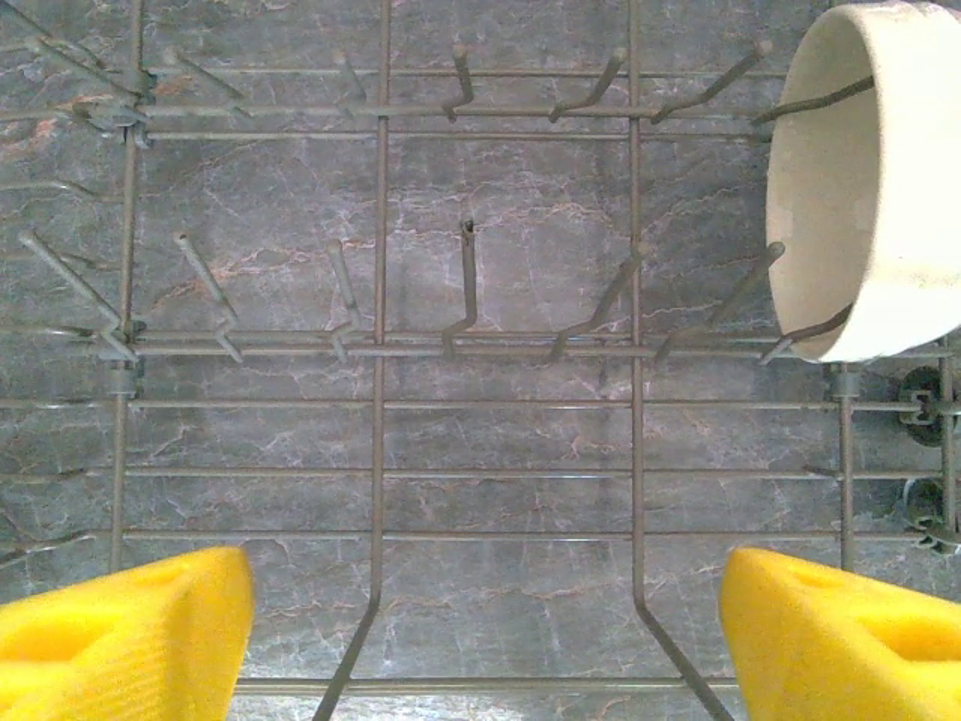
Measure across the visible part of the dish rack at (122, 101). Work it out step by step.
Actual span ≈ 29.8 cm
Opposite edges: (478, 68), (478, 693)
Apparent span = 693 - 68 = 625 px
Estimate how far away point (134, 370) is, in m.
0.245
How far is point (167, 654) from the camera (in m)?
0.071
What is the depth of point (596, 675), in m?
0.272
